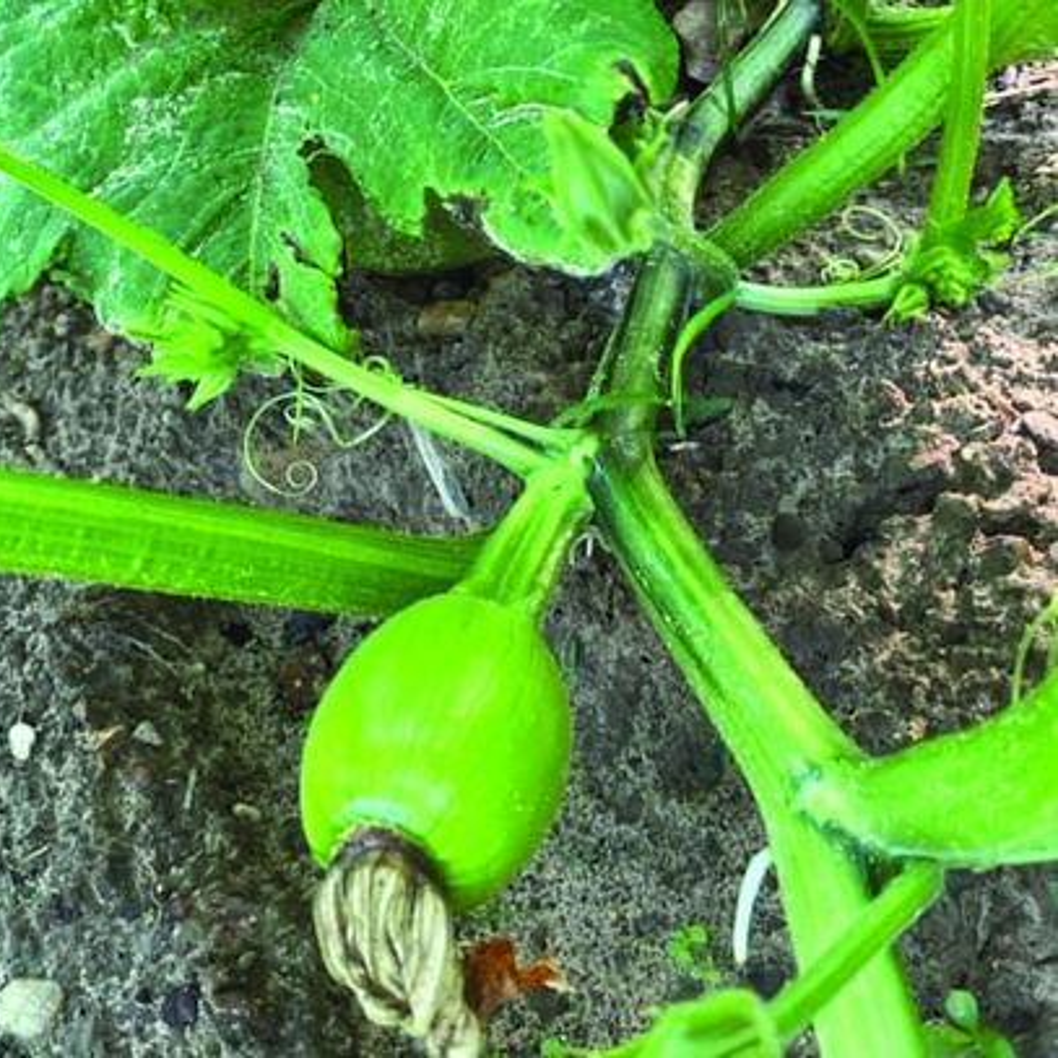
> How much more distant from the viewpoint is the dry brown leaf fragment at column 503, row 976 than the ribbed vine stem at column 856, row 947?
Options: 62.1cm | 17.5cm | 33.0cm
17.5cm
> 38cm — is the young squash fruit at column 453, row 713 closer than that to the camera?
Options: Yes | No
No
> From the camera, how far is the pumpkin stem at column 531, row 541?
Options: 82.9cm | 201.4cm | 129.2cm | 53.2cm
82.9cm
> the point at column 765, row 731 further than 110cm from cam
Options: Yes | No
No
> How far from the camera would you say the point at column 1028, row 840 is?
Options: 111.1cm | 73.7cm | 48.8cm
73.7cm
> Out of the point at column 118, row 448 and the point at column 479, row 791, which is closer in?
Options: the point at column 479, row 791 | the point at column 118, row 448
the point at column 479, row 791
